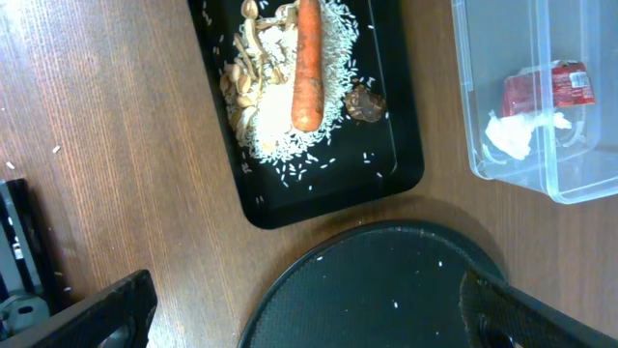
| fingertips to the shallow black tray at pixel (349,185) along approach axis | 23.3 cm |
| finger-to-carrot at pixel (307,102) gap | 20.8 cm |
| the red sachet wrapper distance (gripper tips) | 42.1 cm |
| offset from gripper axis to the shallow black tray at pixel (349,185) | right by 4.3 cm and down by 8.9 cm |
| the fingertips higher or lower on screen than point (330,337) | higher |
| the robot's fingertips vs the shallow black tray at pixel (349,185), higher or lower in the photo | lower |
